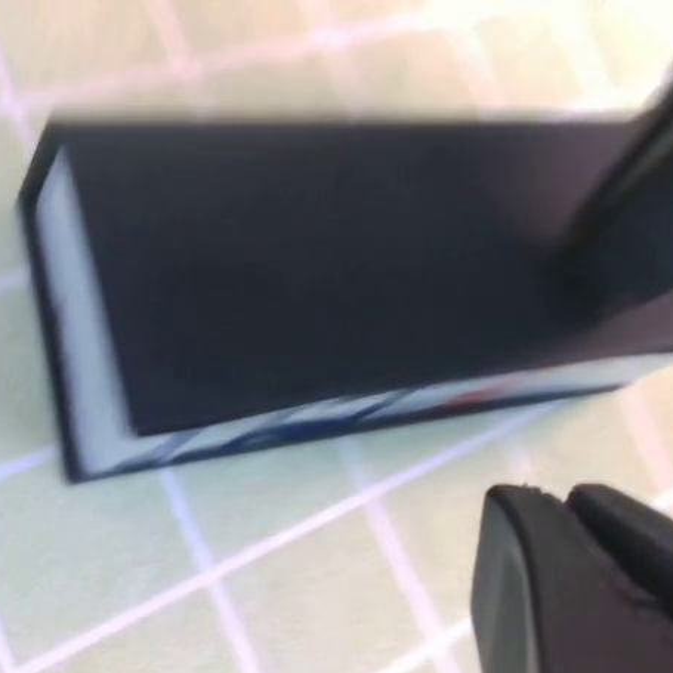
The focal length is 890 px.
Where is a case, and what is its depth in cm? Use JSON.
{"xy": [339, 266], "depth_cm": 17.9}
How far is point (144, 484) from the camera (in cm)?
20.0
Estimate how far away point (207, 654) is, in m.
0.195
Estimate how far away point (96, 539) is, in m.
0.194
